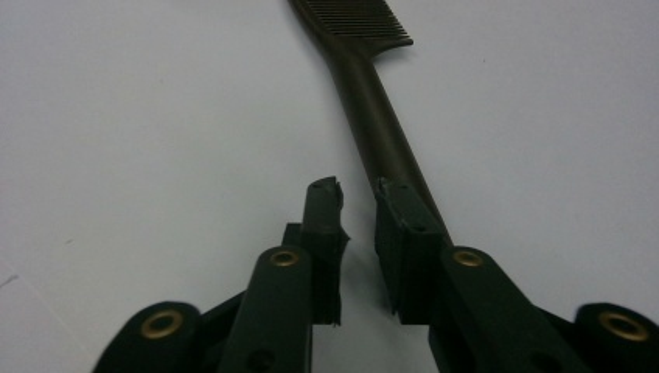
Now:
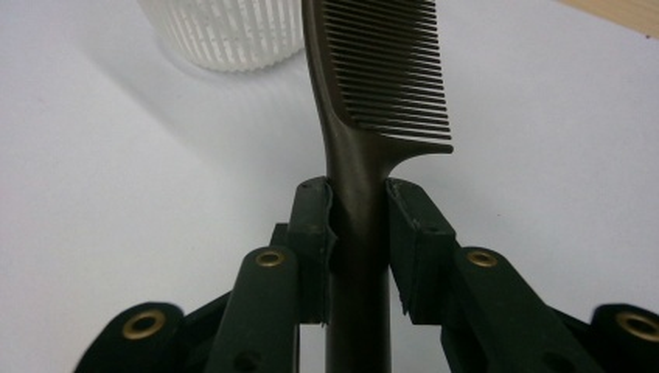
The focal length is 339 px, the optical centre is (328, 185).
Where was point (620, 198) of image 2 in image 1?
[593, 52]
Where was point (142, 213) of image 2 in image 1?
[98, 46]
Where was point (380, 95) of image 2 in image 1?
moved
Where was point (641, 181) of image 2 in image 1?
[609, 40]
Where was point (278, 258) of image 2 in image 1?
on the gripper
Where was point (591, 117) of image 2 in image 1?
out of view
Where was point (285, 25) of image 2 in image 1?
out of view
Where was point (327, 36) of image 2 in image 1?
moved
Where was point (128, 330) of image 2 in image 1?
on the gripper
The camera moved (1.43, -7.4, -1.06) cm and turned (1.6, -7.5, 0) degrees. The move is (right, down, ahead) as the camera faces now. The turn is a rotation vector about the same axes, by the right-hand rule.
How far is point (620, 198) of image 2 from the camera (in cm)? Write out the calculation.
Match in image 1: (593, 52)
Lens distortion: small
Without the rotation = (593, 52) rotated by (-1.6, 7.5, 0) degrees = (669, 47)
Shift in y = 47 − 198 = -151 px
Pixels from centre = 47 − 185 = -138 px
Depth = (focal length × move down − pixels from centre × move ahead) / shift = (339 × (-7.4) − (-138) × (-1.06)) / (-151) = (-2508.6 − 146.28) / (-151) = -2654.88 / (-151) = 17.6 cm
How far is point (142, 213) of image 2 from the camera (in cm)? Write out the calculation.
Match in image 1: (98, 46)
Lens distortion: small
Without the rotation = (98, 46) rotated by (-1.6, 7.5, 0) degrees = (160, 67)
Shift in y = 67 − 213 = -146 px
Pixels from centre = 67 − 185 = -118 px
Depth = (focal length × move down − pixels from centre × move ahead) / shift = (339 × (-7.4) − (-118) × (-1.06)) / (-146) = (-2508.6 − 125.08) / (-146) = -2633.68 / (-146) = 18.0 cm
